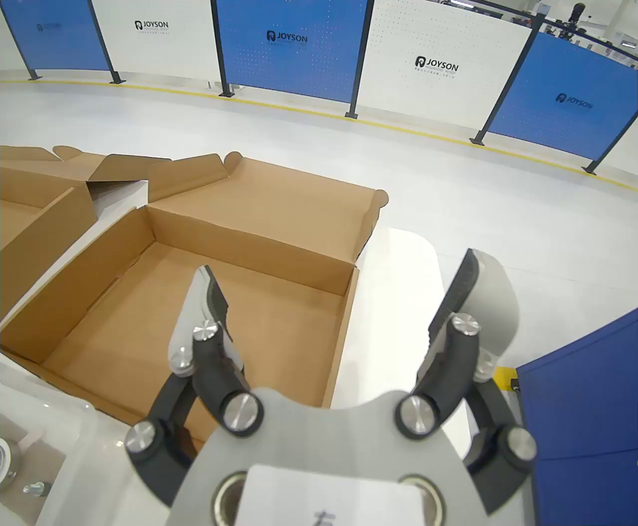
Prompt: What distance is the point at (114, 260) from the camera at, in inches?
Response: Depth: 11.5 in.

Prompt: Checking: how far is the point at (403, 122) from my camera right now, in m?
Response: I'd say 2.790 m.

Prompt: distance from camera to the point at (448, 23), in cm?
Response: I'd say 202.5 cm.

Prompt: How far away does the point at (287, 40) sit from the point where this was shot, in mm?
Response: I'd estimate 2324 mm.

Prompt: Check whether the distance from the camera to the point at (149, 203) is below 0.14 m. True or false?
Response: false

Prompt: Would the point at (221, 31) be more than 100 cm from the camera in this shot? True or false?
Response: true

